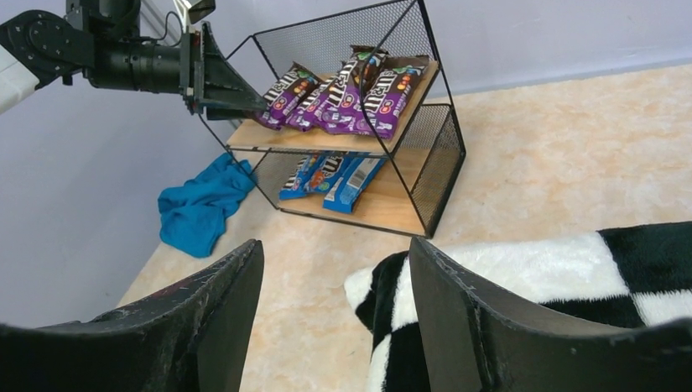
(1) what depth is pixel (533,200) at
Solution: 45.7 cm
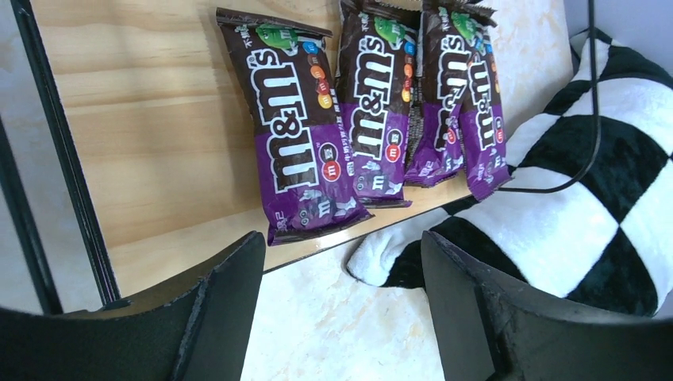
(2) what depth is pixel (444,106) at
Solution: 21.8 cm
